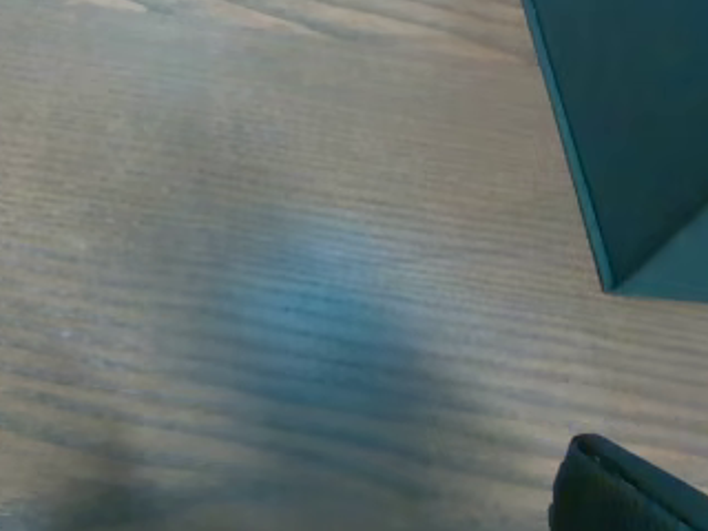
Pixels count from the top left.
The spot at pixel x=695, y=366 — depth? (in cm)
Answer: 25.5 centimetres
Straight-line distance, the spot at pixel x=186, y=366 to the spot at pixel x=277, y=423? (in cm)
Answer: 3.1 centimetres
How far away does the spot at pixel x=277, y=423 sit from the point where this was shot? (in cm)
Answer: 20.7 centimetres
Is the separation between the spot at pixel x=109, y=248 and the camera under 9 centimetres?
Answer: no
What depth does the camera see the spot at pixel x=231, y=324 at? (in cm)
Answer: 21.8 centimetres
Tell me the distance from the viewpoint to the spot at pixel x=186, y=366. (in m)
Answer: 0.208 metres
